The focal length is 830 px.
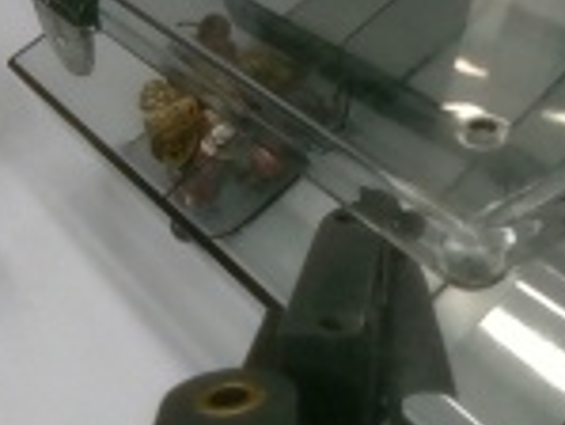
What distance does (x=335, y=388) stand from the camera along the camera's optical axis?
0.241ft

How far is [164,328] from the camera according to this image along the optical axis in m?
0.220

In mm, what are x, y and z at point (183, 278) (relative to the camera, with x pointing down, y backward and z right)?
(18, -227, -25)

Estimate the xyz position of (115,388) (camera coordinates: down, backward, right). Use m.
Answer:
(0.043, -0.214, -0.039)

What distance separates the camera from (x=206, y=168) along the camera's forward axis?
22.9 cm

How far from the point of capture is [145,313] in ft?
0.738

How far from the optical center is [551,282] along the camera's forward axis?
7.04 inches

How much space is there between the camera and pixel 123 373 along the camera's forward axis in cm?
21.6

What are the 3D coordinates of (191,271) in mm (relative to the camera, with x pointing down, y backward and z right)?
(16, -227, -23)

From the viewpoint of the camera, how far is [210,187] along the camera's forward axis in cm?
22.7

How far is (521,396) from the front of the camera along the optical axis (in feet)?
0.547

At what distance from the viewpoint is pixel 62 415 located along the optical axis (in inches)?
8.49
